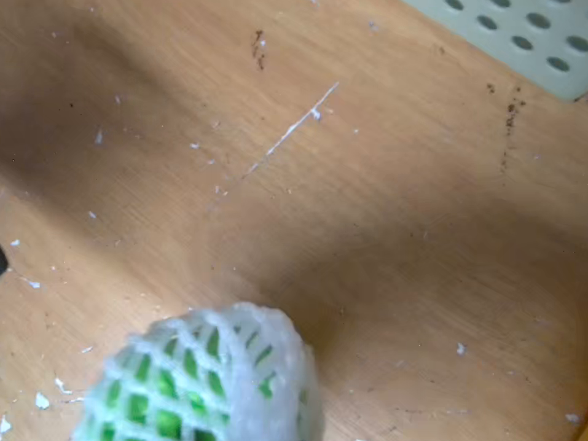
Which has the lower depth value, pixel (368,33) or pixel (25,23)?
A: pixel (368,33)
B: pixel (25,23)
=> A
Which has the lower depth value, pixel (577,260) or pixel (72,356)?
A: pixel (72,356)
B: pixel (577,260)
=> B
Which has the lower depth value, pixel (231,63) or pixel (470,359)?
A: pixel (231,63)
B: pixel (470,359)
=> B
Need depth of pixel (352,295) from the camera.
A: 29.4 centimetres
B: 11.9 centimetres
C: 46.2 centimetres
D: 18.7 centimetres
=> D
